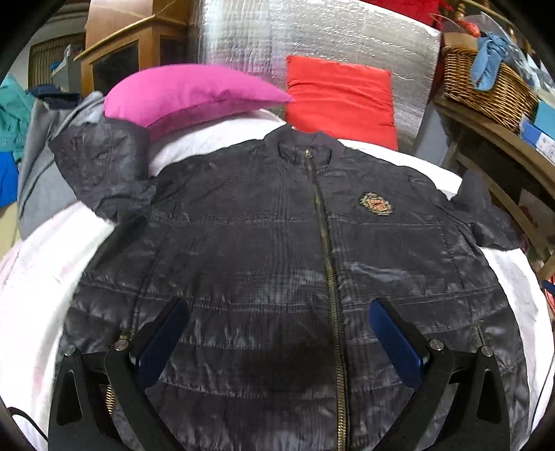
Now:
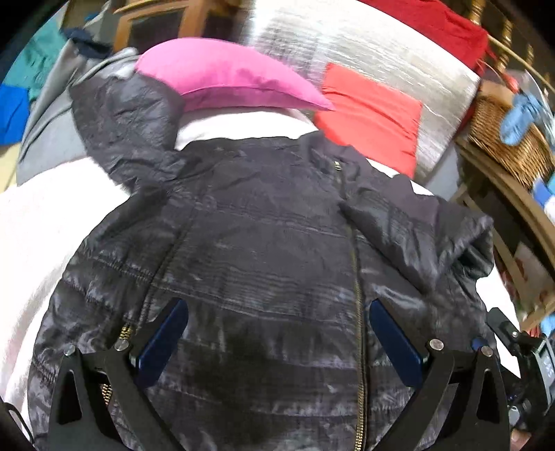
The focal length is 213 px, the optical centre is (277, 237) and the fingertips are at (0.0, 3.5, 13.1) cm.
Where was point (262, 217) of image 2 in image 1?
[230, 220]
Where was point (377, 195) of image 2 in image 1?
[350, 174]
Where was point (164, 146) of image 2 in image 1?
[137, 178]
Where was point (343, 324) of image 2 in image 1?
[312, 306]
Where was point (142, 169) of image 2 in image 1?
[121, 202]
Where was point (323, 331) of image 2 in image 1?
[289, 315]
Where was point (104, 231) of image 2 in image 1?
[98, 261]
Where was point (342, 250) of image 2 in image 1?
[311, 234]
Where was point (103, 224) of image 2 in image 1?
[96, 256]
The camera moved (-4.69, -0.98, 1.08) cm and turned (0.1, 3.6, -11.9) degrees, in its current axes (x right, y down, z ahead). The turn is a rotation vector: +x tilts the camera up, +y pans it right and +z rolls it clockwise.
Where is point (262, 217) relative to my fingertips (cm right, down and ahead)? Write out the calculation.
Match in image 1: (230, 220)
Lens distortion: small
Without the rotation = (230, 220) rotated by (-0.1, -3.6, 11.9) degrees = (220, 209)
Disparity in x = 220 - 262 = -42 px
Pixels from centre = 220 - 277 = -57 px
Depth = (focal length · move right - pixels from centre · move ahead) / disparity = (213 · (-4.69) - (-57) · 1.08) / (-42) = (-998.97 - (-61.56)) / (-42) = -937.41 / (-42) = 22.3 cm
Right of the camera = (x - centre x) · depth / focal length = (262 - 277) · 22.3 / 213 = -1.6 cm
Down from the camera = (y - centre y) · depth / focal length = (217 - 237) · 22.3 / 213 = -2.1 cm
From the fingertips = (right, down, depth) - fingertips = (-1.6, -2.1, 22.3) - (0.0, 3.5, 13.1) = (-1.6, -5.6, 9.2) cm
Between the fingers? no
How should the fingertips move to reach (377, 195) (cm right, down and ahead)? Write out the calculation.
Match in image 1: (350, 174)
Lens distortion: too large to triangulate
Depth by eye ≈ 25.2 cm
Right of the camera ≈ 13.1 cm
Down from the camera ≈ -5.4 cm
From the fingertips = (right, down, depth) - fingertips = (13.1, -5.4, 25.2) - (0.0, 3.5, 13.1) = (13.1, -8.9, 12.1) cm
Between the fingers? no
